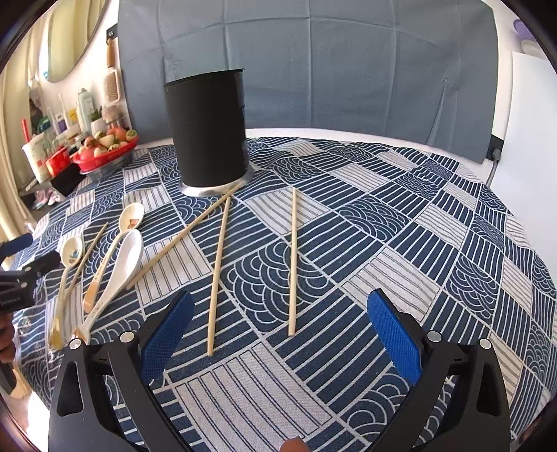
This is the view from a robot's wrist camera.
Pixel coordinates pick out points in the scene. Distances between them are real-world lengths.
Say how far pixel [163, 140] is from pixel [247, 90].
Around 31.3 cm.
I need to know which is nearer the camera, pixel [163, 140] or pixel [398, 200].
Pixel [398, 200].
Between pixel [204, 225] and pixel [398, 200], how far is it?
Around 25.4 cm.
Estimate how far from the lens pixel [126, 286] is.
Around 15.8 cm.
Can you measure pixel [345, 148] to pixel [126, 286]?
Around 44.1 cm.
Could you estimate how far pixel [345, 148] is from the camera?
Around 41.0 cm.
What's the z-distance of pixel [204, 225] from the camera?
Around 22.9 cm.
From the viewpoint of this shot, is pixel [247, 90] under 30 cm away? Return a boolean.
False
